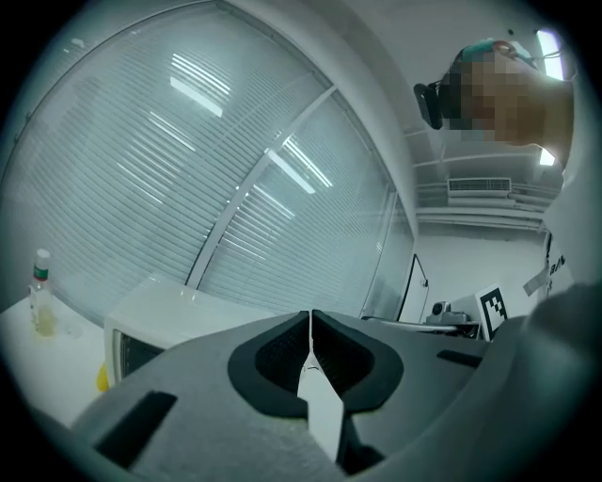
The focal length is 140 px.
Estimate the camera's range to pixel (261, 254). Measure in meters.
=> 0.508 meters
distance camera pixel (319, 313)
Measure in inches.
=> 3.8 inches
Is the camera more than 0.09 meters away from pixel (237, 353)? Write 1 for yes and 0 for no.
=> 0
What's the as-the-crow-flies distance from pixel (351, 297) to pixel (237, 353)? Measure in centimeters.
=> 94.3 centimeters
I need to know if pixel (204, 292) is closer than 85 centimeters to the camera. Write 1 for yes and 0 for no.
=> 1
